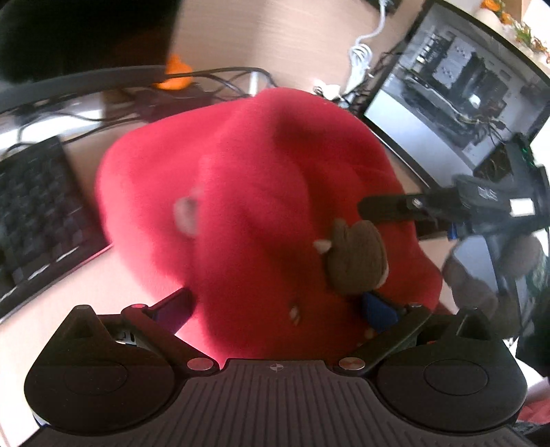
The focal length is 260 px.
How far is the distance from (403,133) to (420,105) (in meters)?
0.079

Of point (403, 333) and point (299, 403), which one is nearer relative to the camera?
point (299, 403)

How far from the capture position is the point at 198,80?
1.056ft

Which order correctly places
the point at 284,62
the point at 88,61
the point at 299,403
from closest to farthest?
1. the point at 299,403
2. the point at 88,61
3. the point at 284,62

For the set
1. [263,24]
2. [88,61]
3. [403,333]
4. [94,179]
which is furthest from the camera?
[263,24]

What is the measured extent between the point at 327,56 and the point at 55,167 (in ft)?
1.644

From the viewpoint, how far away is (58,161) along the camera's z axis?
0.149m

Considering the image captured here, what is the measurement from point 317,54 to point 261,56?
0.421 feet

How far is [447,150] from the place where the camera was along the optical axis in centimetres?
42.9

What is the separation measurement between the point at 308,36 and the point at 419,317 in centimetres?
47.7

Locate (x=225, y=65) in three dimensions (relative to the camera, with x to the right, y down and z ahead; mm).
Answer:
(-76, -255, 341)

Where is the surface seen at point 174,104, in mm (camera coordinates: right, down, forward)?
(-128, -159, 285)

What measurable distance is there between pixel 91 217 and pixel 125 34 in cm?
15.1

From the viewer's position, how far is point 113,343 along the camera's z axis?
0.061m

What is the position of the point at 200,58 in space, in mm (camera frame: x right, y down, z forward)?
(-108, -248, 306)

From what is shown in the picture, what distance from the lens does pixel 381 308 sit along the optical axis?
10.8 cm

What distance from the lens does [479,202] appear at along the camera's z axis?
0.113 metres

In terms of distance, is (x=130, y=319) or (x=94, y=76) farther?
(x=94, y=76)

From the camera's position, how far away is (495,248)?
0.138 meters

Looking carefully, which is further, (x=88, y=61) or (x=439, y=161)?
(x=439, y=161)

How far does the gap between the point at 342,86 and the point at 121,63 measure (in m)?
0.510

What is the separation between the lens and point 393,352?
66 millimetres

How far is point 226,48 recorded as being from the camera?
0.316m
